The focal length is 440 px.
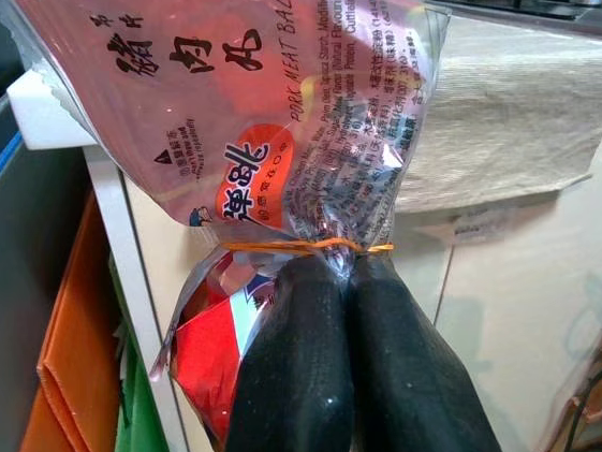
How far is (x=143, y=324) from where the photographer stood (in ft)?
1.22

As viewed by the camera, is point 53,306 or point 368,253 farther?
point 53,306

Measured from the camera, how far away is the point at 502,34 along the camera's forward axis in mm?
372

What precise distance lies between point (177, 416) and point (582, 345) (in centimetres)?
60.5

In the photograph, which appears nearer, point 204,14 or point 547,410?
point 204,14

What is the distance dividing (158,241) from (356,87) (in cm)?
28.2

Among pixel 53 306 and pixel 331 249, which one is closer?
pixel 331 249

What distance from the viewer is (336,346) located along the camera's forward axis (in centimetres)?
6.3

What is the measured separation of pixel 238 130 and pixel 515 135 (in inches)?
13.69

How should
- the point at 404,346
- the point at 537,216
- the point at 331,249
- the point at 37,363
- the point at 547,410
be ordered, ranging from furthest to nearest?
the point at 547,410
the point at 537,216
the point at 37,363
the point at 331,249
the point at 404,346

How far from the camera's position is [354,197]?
93mm

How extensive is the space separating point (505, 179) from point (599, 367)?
1.518ft

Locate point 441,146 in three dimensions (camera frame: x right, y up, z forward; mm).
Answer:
(113, 63, 350)

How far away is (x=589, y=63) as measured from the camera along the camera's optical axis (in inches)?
13.91

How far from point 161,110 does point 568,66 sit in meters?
0.38

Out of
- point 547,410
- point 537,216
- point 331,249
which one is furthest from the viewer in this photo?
point 547,410

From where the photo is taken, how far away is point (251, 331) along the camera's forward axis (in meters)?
0.10

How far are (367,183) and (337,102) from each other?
0.058 ft

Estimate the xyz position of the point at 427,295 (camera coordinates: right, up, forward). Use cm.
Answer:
(14.1, -7.8, 48.9)

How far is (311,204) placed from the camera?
95mm

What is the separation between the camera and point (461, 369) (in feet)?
0.21

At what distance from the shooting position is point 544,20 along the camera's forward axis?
455 millimetres

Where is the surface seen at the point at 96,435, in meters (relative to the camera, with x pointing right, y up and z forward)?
(-0.183, -0.187, 0.389)
